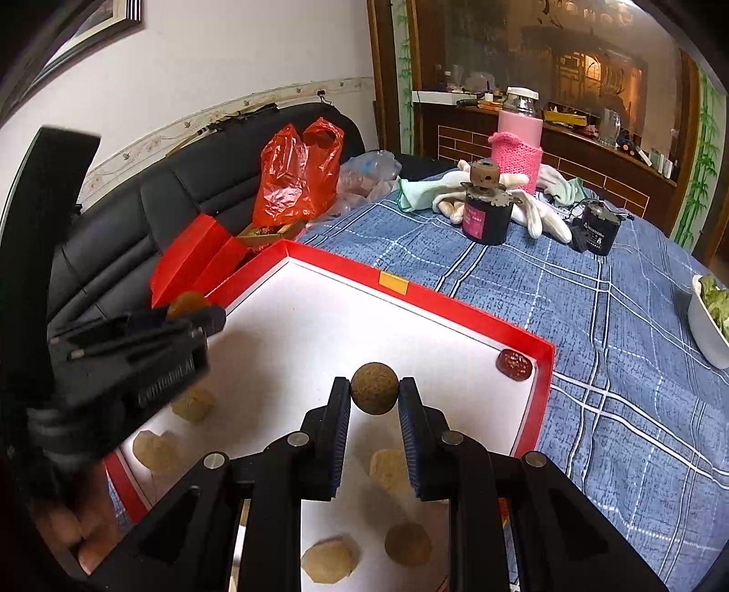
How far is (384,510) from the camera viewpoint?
127mm

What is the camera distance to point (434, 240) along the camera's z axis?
0.982 feet

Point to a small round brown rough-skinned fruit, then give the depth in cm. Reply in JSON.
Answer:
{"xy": [375, 394], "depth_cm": 10.9}

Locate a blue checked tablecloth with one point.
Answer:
[615,328]

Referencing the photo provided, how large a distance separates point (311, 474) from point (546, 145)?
1.184 meters

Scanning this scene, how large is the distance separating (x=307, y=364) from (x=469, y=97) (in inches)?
50.67

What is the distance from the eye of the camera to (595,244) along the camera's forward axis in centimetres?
27.6

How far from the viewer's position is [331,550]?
10.2 centimetres

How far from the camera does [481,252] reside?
0.286 m

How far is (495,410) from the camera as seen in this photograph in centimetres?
16.4

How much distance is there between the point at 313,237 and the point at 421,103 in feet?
3.862

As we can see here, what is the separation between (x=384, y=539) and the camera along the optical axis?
0.379ft

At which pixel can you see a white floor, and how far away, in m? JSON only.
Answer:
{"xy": [433, 345], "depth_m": 0.203}

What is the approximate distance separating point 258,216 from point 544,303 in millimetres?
767

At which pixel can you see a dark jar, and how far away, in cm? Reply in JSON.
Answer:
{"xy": [485, 219], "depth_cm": 27.5}

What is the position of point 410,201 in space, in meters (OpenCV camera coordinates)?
(0.047, -0.135, 0.317)

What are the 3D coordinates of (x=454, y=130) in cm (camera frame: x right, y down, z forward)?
(36.7, -81.2, 101.0)

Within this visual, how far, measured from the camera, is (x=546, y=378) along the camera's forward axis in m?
0.155

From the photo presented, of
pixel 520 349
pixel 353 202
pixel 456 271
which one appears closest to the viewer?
pixel 520 349

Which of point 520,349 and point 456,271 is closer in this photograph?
point 520,349

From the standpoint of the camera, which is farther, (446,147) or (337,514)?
(446,147)

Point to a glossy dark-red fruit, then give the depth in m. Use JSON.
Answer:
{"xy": [515, 363], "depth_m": 0.177}
